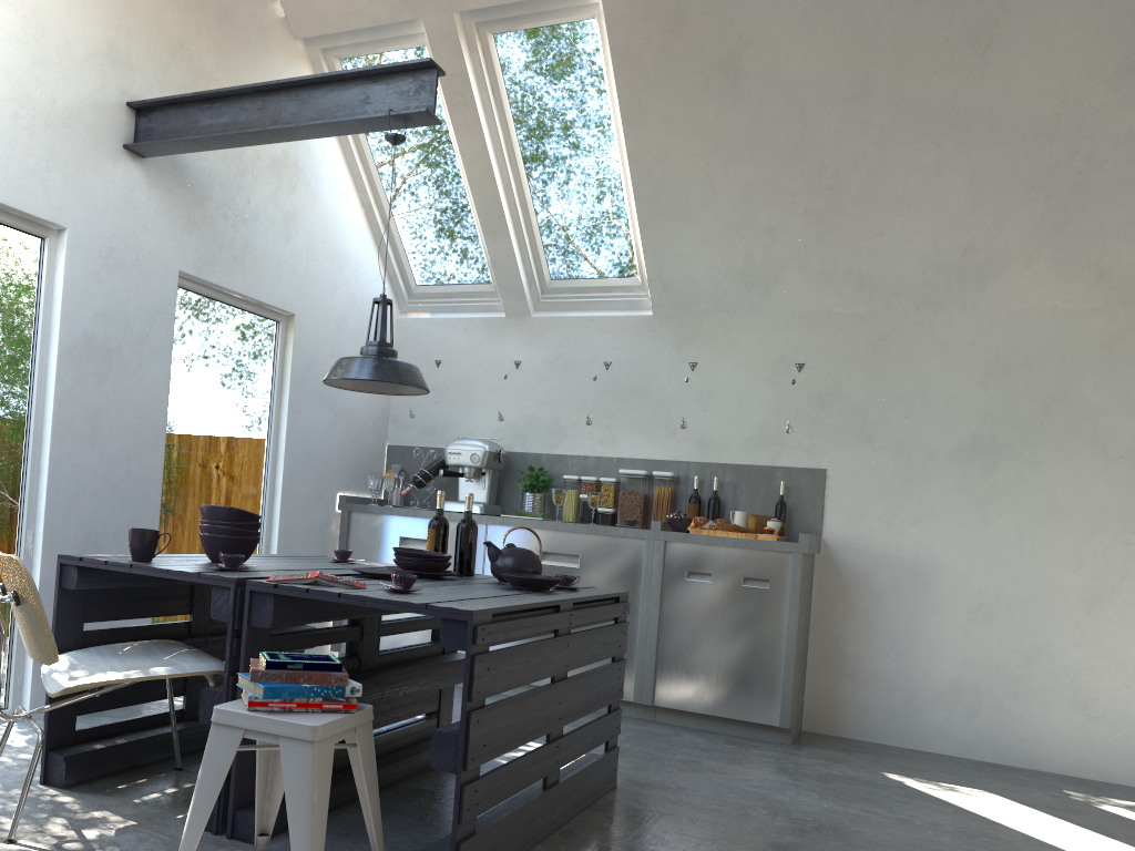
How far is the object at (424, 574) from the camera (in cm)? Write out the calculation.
Edge pixels: (388, 571), (457, 574)
Physical size ≈ 27.0 cm
Apparent size = √((457 - 388)² + (574 - 571)²) = 69 px
Focal length ≈ 970 px
Distance = focal length · physical size / apparent size = 970 · 27.0 / 69 = 379.6 cm
